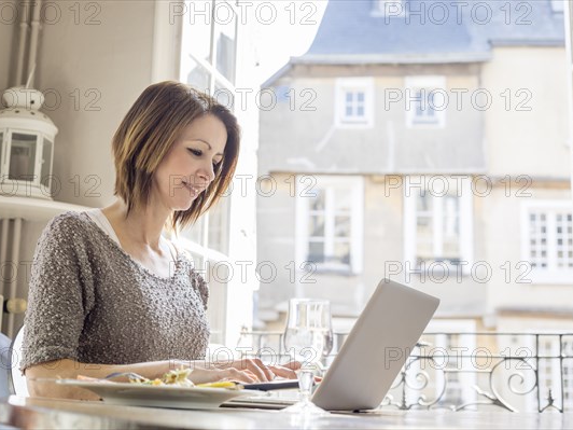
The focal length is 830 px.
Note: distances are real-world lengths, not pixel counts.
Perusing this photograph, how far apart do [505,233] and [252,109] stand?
32.6 ft

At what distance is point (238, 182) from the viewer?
332 cm

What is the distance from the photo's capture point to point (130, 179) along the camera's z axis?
1.71m

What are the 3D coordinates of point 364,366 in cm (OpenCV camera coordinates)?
(11, 21, 112)

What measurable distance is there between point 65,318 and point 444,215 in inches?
466

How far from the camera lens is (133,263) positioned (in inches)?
63.3

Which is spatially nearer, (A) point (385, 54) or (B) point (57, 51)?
(B) point (57, 51)

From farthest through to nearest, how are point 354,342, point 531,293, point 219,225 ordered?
point 531,293 > point 219,225 > point 354,342

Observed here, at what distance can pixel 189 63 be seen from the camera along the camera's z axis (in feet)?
8.92

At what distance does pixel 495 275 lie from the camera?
12.8 m

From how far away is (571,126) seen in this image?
10.2ft

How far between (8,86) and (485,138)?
1143cm

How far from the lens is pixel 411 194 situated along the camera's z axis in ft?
42.9

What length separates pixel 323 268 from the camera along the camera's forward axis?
13049 millimetres

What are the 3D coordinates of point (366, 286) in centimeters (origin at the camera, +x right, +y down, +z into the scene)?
(126, 112, 1303)

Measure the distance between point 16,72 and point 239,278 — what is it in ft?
3.78

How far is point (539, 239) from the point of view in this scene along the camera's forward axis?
41.0ft

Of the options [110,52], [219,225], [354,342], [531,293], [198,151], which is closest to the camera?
[354,342]

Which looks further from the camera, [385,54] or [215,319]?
[385,54]

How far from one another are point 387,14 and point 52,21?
11747 mm

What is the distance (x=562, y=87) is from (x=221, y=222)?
1127 cm

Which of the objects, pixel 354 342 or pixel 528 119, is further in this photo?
pixel 528 119

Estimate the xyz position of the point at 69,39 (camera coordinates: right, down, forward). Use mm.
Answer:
(-691, -559, 2623)
